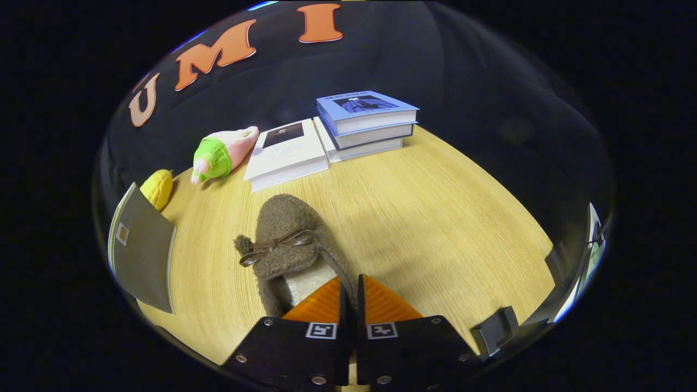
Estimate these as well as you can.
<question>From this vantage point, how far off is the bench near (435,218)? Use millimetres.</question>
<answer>Around 227 millimetres</answer>
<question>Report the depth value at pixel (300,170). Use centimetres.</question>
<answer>Around 32.1 centimetres</answer>
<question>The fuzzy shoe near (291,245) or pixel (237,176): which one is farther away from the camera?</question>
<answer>Pixel (237,176)</answer>
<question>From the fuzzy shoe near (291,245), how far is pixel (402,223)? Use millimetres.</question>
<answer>Around 147 millimetres</answer>
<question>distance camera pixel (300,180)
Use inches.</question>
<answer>Around 12.6 inches</answer>
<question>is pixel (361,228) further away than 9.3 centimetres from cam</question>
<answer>Yep</answer>
